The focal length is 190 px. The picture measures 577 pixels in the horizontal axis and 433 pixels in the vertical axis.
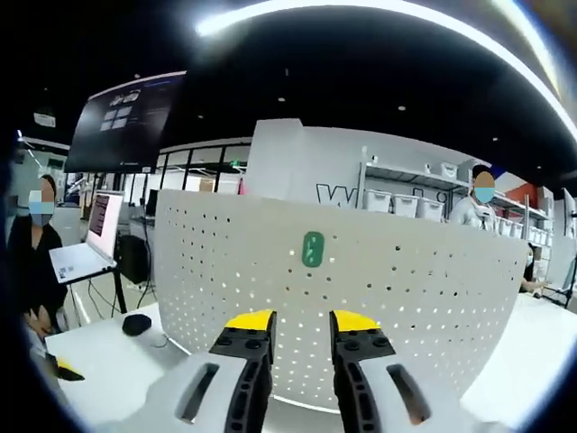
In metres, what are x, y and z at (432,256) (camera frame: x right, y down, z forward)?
(0.162, 0.043, 0.190)

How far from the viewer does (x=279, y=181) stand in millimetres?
2762

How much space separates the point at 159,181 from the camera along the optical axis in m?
4.02

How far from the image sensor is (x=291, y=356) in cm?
24.0

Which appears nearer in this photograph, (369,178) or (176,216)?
(176,216)

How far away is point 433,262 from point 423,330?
0.10 meters

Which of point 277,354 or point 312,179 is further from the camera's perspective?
point 312,179

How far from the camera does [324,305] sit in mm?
227

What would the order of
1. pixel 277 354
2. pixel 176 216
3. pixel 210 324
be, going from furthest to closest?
pixel 176 216
pixel 210 324
pixel 277 354

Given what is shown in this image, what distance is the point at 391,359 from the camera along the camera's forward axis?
53 millimetres

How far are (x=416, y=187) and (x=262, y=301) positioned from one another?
2.80 meters

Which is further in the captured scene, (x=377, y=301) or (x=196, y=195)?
(x=196, y=195)

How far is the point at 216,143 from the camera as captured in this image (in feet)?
12.63

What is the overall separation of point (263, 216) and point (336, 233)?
0.10m

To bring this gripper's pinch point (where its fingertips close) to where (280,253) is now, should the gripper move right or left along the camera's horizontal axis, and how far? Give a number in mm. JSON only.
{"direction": "left", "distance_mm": 36}

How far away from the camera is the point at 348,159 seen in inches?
104.28

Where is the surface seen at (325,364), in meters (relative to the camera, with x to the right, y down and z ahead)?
(0.038, 0.215, 0.225)

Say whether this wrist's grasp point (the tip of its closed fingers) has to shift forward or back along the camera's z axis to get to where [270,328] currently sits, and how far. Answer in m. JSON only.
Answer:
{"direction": "back", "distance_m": 0.047}

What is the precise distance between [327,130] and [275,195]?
4.297 feet

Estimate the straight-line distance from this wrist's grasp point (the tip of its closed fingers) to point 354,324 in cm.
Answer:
4.5

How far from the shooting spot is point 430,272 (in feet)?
0.62

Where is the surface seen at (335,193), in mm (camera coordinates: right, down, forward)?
(510, -396, 2662)

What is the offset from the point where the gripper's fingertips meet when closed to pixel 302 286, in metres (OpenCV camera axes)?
(-0.008, 0.028, 0.108)

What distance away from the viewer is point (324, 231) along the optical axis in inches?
8.98

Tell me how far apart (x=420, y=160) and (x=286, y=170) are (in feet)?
6.84

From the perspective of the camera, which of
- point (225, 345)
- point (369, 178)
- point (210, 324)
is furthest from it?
point (369, 178)

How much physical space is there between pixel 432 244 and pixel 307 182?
8.586ft
